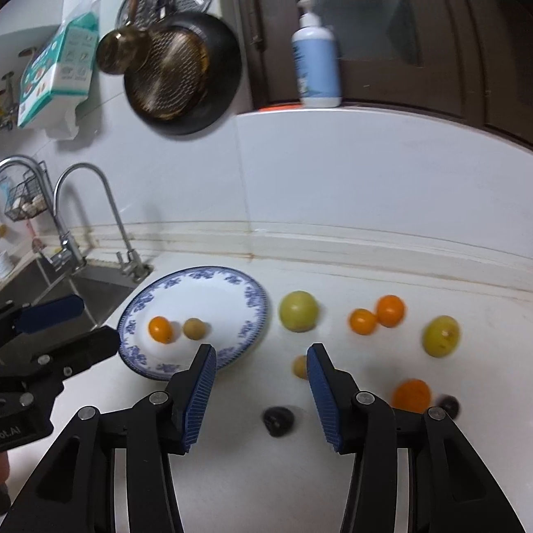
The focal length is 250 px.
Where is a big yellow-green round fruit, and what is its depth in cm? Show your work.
Location: (299, 310)
Edge pixels: (278, 311), (320, 311)
Size in the image = 320 - 278 = 42 px
Actual size ≈ 5.0 cm
Depth = focal length × actual size / size in the image = 250 × 5.0 / 42 = 29.8 cm
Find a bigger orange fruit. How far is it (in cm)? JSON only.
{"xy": [411, 395], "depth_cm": 18.2}
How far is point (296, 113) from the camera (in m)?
0.293
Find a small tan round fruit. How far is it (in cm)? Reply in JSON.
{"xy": [194, 328], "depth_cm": 29.8}
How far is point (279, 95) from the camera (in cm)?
33.5
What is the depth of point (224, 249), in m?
0.467
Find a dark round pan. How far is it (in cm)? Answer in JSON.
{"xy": [180, 78], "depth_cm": 25.9}
